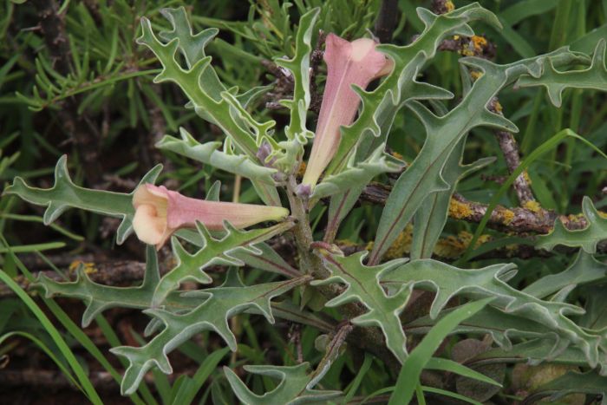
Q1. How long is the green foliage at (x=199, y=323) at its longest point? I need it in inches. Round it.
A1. 3 in

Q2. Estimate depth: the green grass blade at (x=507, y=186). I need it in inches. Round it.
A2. 17 in

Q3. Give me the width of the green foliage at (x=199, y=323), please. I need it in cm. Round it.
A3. 2 cm

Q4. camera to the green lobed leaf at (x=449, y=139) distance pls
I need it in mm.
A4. 426 mm

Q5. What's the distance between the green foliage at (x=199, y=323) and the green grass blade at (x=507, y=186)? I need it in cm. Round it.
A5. 12 cm

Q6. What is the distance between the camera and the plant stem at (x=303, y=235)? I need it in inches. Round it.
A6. 16 in

